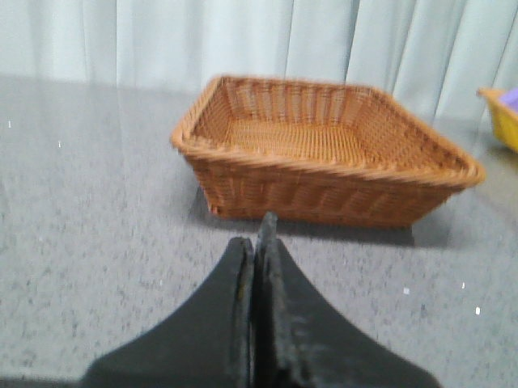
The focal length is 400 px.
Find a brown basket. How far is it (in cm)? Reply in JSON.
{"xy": [351, 170], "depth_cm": 27.8}
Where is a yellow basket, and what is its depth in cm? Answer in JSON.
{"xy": [504, 116], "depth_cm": 56.1}
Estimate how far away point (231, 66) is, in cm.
75.4
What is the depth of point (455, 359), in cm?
21.2
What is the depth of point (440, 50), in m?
0.75
